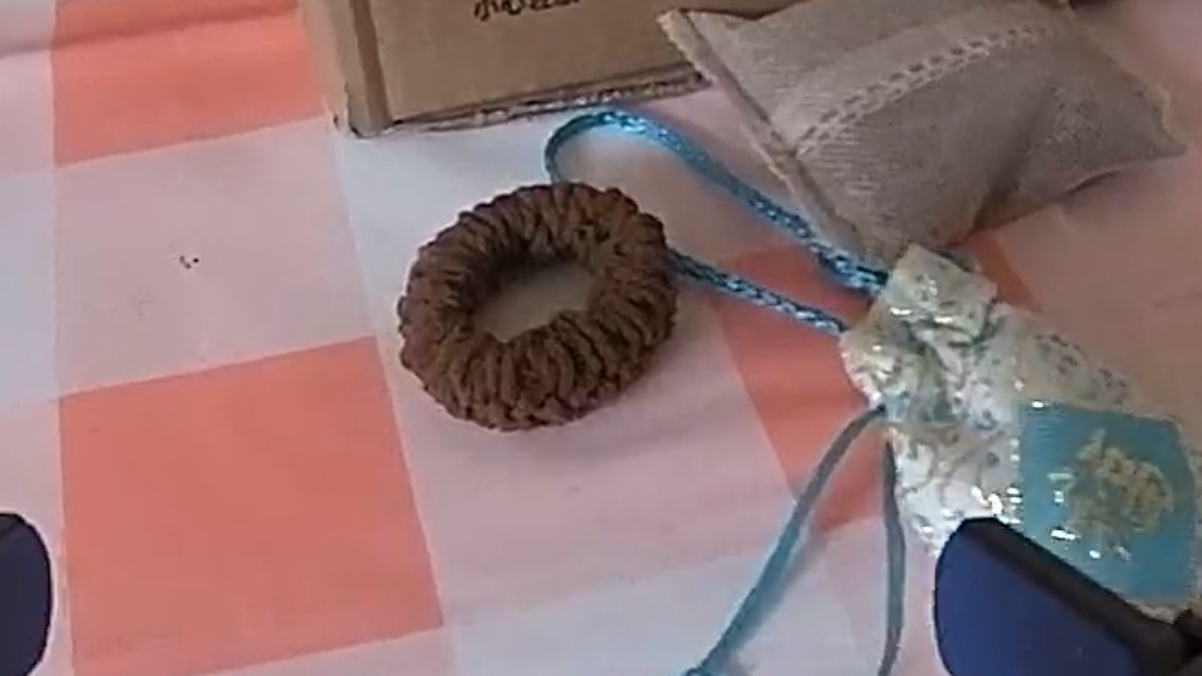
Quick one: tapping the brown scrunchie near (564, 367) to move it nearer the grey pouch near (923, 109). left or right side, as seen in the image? Left.
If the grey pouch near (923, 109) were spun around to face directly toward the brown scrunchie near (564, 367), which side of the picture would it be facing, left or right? Left.
